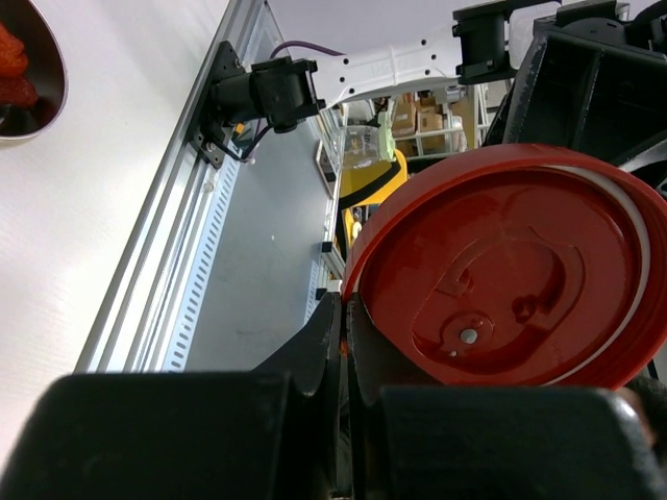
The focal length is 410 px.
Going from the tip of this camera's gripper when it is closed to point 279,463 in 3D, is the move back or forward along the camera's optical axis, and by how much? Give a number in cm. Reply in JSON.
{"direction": "back", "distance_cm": 11.2}

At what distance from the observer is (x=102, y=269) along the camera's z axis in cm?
37.6

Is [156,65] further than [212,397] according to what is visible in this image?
Yes

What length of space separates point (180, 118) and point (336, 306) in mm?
459

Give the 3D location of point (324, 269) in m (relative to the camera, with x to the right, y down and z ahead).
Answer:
(-0.035, 0.046, 1.012)

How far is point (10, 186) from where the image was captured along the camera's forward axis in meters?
0.299

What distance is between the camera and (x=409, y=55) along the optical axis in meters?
0.511

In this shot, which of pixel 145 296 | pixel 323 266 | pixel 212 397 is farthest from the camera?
pixel 323 266

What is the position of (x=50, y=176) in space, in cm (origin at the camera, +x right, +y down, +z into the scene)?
(-23.6, -6.1, 33.0)

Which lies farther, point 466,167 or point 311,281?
point 311,281

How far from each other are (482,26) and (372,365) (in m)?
0.539

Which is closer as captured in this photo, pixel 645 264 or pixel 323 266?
pixel 645 264

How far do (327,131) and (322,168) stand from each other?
139mm

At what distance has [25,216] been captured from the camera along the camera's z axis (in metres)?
0.309

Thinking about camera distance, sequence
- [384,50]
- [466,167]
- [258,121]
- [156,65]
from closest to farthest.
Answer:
1. [466,167]
2. [156,65]
3. [384,50]
4. [258,121]

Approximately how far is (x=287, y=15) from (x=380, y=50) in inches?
14.59

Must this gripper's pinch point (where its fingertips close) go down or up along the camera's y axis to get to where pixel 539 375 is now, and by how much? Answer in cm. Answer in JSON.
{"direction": "down", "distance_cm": 3.1}

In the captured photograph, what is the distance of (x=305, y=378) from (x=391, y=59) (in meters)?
0.517

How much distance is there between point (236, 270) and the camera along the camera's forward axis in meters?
0.603

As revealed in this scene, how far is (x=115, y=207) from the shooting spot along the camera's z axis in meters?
0.393

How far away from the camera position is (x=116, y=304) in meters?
0.388

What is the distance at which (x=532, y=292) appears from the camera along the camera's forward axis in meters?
0.150

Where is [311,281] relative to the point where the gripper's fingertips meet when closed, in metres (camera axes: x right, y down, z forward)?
(-0.063, 0.050, 0.761)

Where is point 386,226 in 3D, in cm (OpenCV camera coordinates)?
(1.4, -0.7, 12.4)

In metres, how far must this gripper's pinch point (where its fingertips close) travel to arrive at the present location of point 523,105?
0.103

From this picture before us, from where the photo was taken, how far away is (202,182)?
0.533 m

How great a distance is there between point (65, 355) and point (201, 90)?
36.7 centimetres
